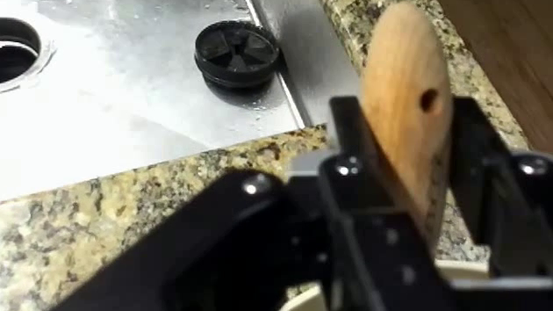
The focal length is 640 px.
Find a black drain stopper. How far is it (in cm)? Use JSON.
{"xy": [235, 45], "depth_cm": 64.9}
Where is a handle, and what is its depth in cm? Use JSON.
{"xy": [406, 89], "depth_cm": 15.4}
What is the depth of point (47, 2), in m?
0.69
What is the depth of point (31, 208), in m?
0.38
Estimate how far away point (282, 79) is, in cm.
65.6
